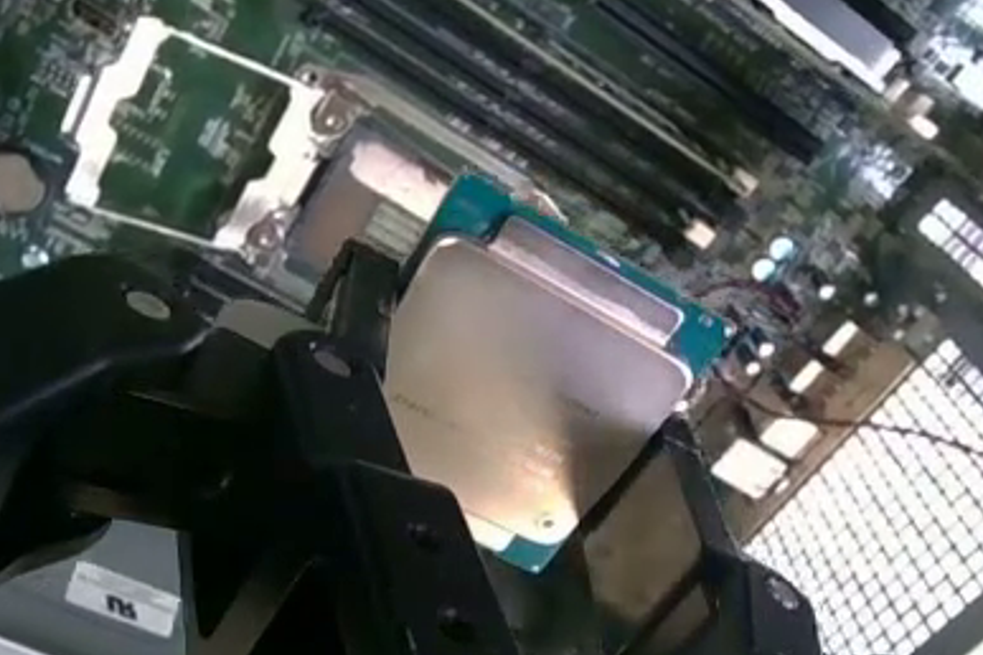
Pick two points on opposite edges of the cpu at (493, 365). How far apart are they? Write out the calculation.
Physical span: about 4.1 cm
Edges: (398, 305), (637, 455)
Span in the image = sqrt((637 - 398)^2 + (455 - 305)^2) = 282 px
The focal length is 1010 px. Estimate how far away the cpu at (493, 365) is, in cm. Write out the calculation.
Depth = focal length * physical span / span in the image = 1010 * 4.1 / 282 = 14.7 cm
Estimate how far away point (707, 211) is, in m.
0.326
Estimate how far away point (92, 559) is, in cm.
28.3
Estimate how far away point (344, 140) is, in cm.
31.9
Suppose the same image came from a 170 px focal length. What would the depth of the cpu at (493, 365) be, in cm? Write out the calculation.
Depth = focal length * physical span / span in the image = 170 * 4.1 / 282 = 2.5 cm
